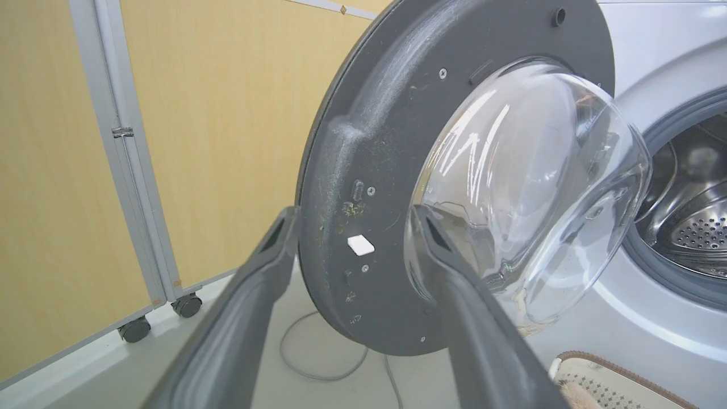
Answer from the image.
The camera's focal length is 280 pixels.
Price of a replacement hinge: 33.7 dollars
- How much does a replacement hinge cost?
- 33.7 dollars
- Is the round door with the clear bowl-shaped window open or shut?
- The round door is open.
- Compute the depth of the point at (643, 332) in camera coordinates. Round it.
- 46 cm
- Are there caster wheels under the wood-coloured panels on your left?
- Yes, there are caster wheels under the panels.
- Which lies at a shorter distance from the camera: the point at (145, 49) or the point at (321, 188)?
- the point at (321, 188)
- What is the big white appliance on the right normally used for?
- It is normally used for washing clothes.
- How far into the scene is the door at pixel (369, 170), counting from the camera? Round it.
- 21 cm
